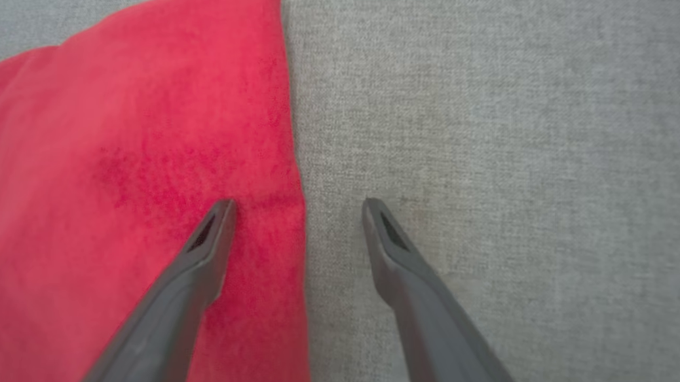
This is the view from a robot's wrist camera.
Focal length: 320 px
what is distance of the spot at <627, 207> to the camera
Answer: 99 millimeters
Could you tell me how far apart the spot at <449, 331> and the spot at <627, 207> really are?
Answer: 74 millimeters
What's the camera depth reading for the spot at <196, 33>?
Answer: 105 millimeters
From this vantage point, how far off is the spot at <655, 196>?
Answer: 98 millimeters
